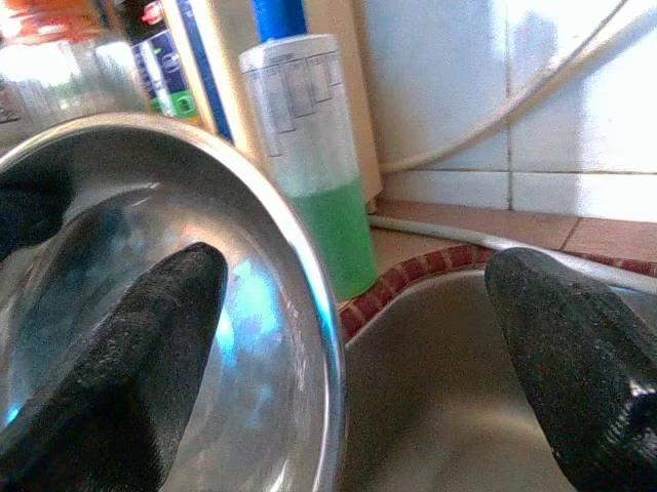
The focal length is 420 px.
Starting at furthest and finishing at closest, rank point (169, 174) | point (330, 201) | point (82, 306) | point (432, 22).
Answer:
point (432, 22)
point (330, 201)
point (82, 306)
point (169, 174)

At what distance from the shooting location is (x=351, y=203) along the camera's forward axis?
0.279m

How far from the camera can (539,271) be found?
0.270ft

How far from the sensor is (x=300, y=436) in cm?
11.6

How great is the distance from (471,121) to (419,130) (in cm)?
5.4

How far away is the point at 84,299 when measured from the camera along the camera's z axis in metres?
0.162

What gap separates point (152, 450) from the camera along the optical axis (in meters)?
0.064

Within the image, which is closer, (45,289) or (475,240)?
(45,289)

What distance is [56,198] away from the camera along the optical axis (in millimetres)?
157

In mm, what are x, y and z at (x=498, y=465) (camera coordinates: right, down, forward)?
(133, 177, 323)

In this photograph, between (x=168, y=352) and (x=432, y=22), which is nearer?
(x=168, y=352)

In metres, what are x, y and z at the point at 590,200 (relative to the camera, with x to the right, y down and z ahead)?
(0.212, -0.032, 0.332)

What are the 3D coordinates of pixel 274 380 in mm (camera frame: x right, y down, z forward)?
(-17, 44, 131)

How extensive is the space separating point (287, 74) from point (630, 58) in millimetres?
235

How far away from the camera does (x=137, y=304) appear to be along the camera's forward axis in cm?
6.8

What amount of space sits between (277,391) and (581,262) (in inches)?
9.45

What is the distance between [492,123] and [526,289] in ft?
0.980

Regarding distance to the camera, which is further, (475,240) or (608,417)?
(475,240)

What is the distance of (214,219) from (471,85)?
0.298 metres

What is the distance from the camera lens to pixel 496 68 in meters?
0.338

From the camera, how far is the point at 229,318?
0.139 meters

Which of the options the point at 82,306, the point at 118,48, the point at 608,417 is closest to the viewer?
the point at 608,417

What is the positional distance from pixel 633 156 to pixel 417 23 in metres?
0.206
